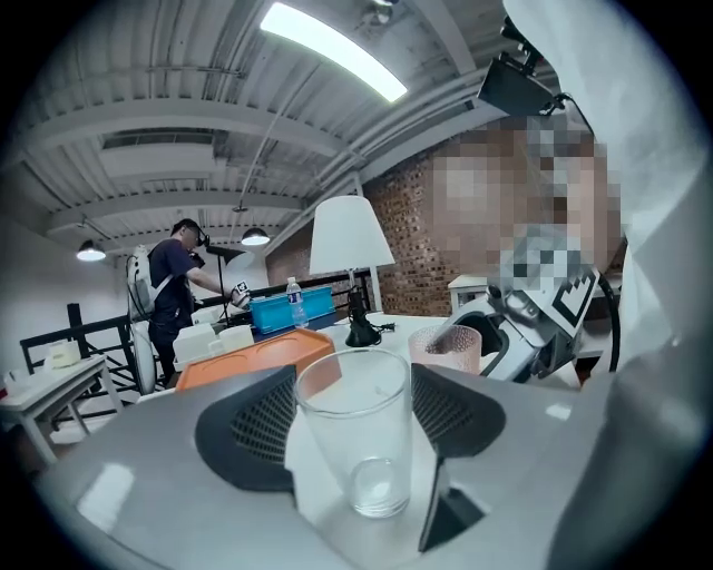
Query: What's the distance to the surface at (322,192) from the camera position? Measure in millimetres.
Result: approximately 3235 millimetres
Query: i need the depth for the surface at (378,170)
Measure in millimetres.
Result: approximately 2226 millimetres
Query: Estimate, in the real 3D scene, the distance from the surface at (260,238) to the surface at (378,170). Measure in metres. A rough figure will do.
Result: approximately 2.26 metres
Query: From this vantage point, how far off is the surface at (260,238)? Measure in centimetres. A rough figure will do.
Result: approximately 269 centimetres
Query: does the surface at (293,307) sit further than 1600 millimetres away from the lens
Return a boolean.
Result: false
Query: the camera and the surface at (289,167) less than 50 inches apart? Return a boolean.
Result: false
